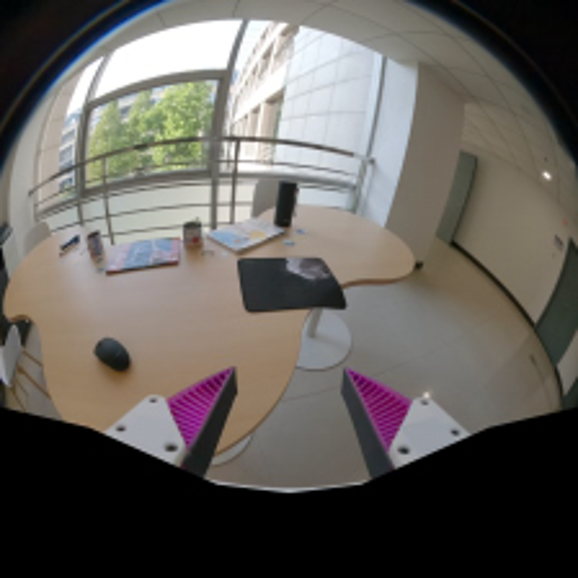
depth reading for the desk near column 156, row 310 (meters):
0.5
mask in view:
NO
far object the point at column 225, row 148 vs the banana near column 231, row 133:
not in this picture
